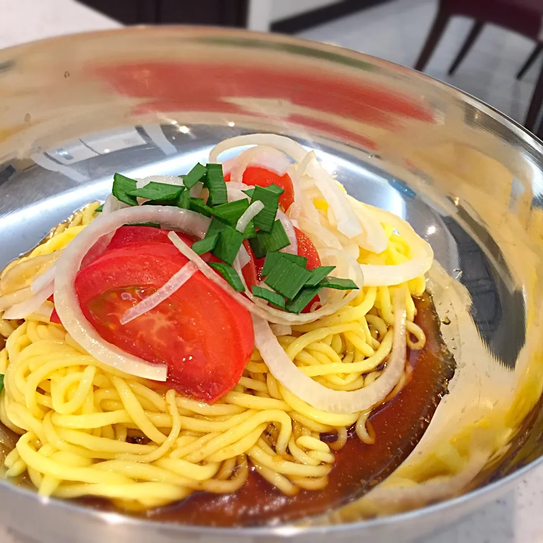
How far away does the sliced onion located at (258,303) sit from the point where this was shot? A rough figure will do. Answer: Approx. 277 millimetres
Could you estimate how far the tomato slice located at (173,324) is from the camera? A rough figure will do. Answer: Approx. 268 millimetres
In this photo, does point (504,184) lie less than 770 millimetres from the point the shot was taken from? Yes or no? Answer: Yes
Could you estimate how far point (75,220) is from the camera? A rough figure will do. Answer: Approx. 336 millimetres
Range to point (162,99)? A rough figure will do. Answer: Approx. 367 millimetres
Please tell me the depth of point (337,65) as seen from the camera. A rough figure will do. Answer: Approx. 360 millimetres
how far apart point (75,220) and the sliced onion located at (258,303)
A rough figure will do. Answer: Approx. 100 millimetres
